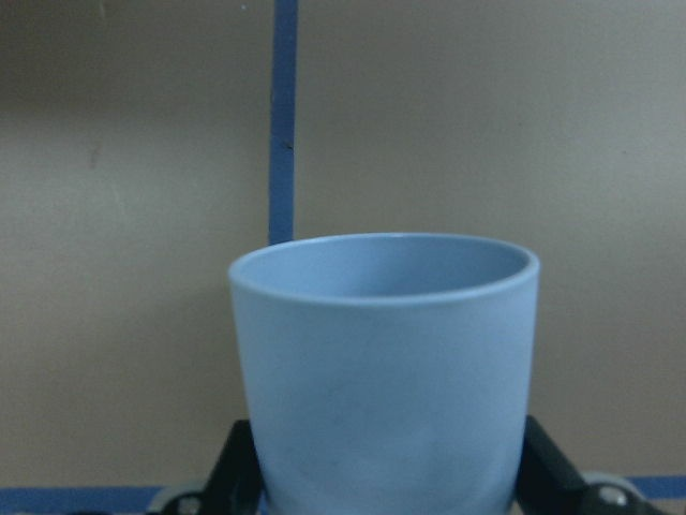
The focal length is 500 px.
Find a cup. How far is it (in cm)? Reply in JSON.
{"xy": [386, 365], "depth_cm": 12.8}
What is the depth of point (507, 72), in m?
0.221
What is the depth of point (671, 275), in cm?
22.9
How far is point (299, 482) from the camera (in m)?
0.133
